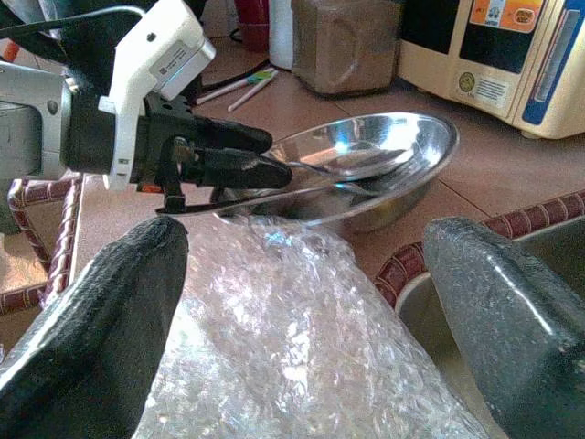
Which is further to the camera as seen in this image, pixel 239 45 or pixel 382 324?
pixel 239 45

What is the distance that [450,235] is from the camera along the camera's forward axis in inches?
3.36

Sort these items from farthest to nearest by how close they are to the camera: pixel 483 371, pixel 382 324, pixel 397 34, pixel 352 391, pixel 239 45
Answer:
pixel 239 45 → pixel 397 34 → pixel 382 324 → pixel 352 391 → pixel 483 371

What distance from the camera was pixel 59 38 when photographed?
1.261 ft

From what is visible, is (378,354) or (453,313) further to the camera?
(378,354)

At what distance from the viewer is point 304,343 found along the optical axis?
132 mm

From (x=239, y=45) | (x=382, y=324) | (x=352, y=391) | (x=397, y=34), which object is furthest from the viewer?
(x=239, y=45)

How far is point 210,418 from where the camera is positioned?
113mm

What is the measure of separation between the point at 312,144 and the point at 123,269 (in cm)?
26.6

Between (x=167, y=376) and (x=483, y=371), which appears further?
(x=167, y=376)

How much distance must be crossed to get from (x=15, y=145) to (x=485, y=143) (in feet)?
1.24

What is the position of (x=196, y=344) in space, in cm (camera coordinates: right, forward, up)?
(-3.4, 13.2, -4.7)

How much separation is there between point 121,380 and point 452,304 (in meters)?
0.07

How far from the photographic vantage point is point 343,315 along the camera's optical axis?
14.1 centimetres

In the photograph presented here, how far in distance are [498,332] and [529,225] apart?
25.0 cm

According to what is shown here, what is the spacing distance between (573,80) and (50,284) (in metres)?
0.41

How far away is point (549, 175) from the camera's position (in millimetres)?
313

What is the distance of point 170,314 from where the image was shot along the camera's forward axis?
3.30 inches

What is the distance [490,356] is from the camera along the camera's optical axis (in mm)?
71

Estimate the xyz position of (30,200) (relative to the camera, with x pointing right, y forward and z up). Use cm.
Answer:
(-22.9, 32.2, 1.2)

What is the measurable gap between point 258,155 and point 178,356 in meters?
0.15

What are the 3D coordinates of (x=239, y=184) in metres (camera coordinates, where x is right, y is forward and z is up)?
(-0.033, 0.242, 0.020)

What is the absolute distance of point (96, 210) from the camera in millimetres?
291
